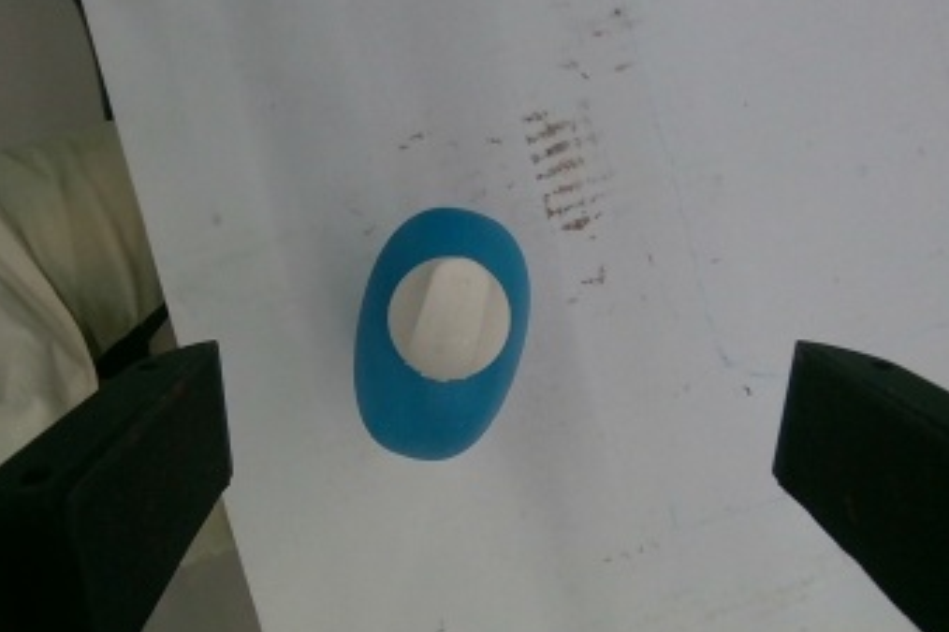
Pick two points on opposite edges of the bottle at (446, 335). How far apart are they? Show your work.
Actual size ≈ 5.0 cm
Opposite edges: (361, 314), (519, 354)
Size in pixels = sqrt((519 - 361)^2 + (354 - 314)^2) = 163 px
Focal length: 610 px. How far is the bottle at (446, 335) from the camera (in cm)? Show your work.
Depth = focal length * actual size / size in pixels = 610 * 5.0 / 163 = 18.7 cm
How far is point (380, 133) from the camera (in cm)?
34.9
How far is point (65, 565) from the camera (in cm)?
6.0
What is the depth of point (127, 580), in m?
0.069
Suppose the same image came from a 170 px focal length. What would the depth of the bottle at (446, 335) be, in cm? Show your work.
Depth = focal length * actual size / size in pixels = 170 * 5.0 / 163 = 5.2 cm
